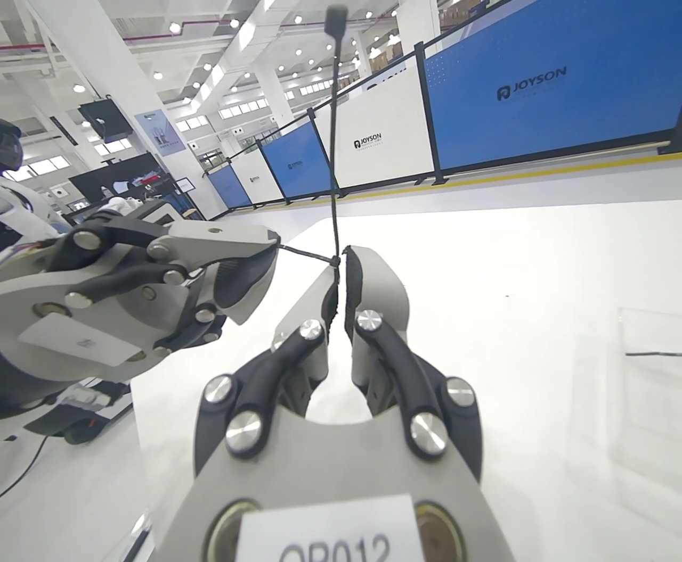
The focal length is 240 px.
Input: Are the camera and the desk at (x=532, y=276) separated by more than 100 millimetres?
(1) No (2) Yes
Output: (2)
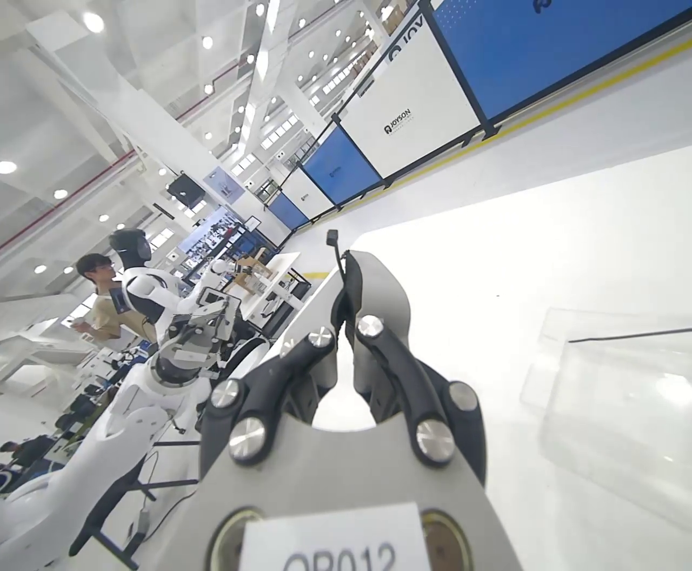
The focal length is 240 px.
Input: Are the camera and the point at (x=358, y=265) separated by more than 170 millimetres?
(1) Yes (2) No
Output: (2)
